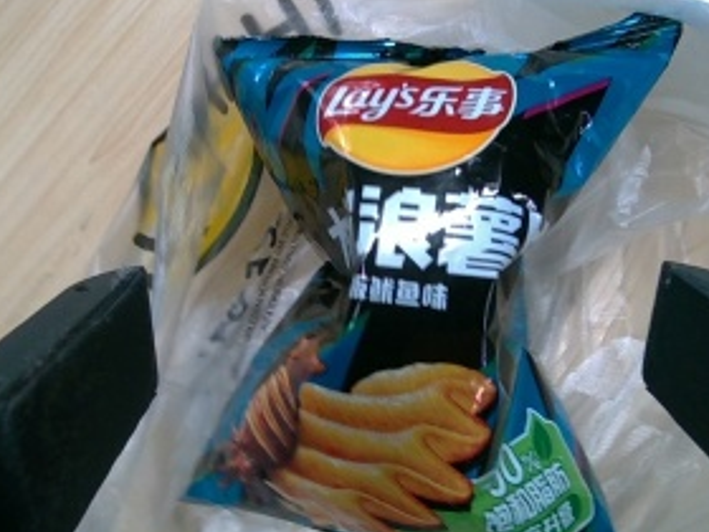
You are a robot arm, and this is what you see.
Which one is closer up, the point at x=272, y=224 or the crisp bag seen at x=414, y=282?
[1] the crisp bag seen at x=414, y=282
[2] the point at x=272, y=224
1
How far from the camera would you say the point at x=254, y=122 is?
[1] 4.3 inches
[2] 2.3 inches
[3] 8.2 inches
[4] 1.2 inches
3
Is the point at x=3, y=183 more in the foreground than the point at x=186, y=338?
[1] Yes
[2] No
2
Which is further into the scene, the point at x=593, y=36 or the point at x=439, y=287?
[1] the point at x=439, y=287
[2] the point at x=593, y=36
2
